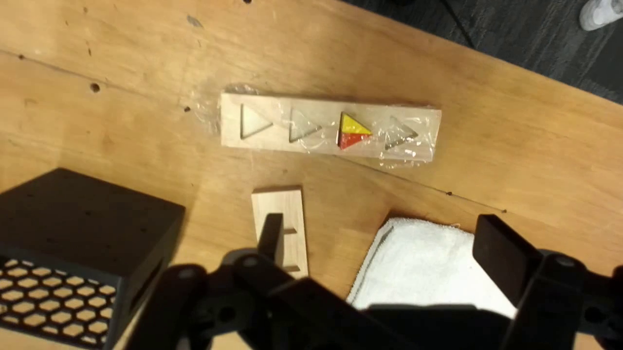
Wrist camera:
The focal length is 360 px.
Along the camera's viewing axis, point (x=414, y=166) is 0.382 meters out.
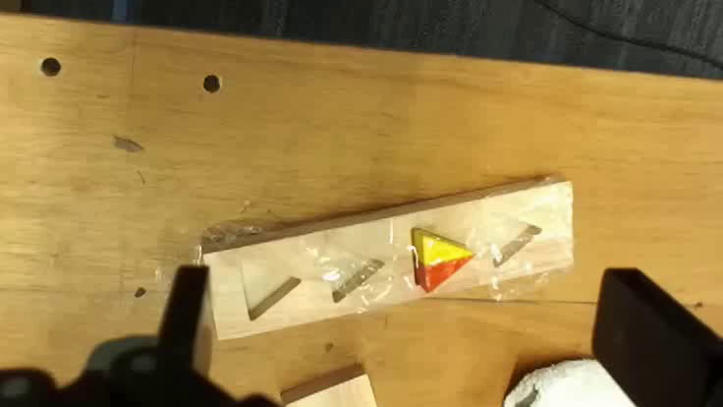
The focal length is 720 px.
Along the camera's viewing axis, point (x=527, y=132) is 0.428 meters out.
